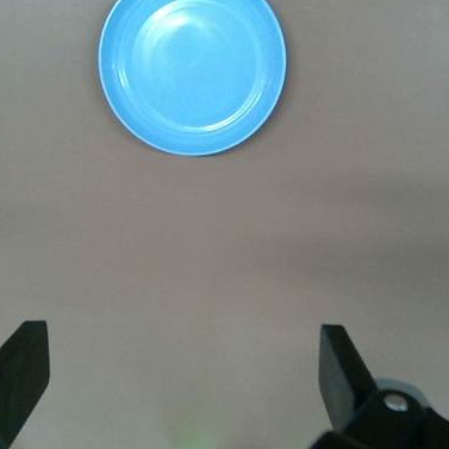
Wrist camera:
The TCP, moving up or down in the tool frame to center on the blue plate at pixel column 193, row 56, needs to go 13.8 centimeters up.
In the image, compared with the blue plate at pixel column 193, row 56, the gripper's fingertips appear lower.
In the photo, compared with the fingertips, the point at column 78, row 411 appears lower.
